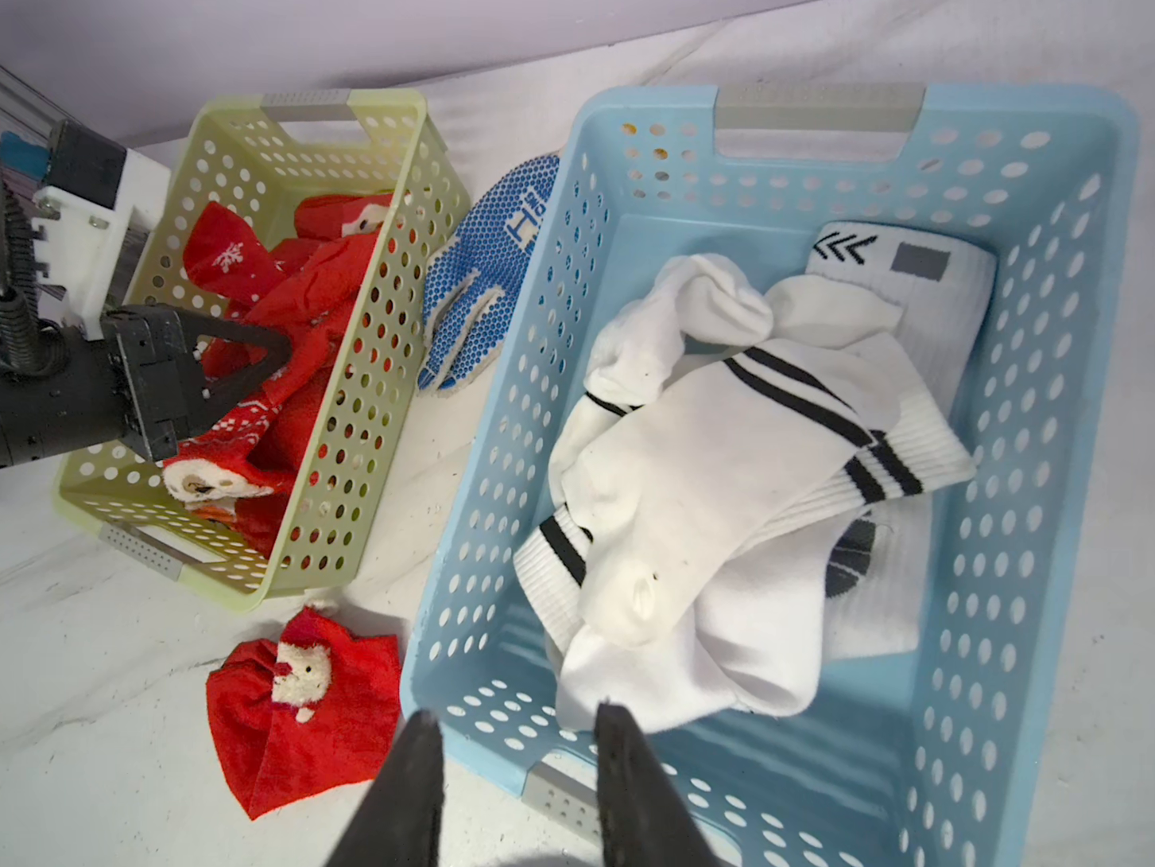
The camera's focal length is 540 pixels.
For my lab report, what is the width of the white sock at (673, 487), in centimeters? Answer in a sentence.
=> The true width of the white sock at (673, 487) is 6.8 cm.
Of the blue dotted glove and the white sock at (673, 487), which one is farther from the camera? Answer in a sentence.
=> Of the white sock at (673, 487) and the blue dotted glove, the one sitting further away is the blue dotted glove.
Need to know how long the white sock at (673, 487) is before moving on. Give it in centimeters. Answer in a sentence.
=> The overall length of the white sock at (673, 487) works out to 15.5 cm.
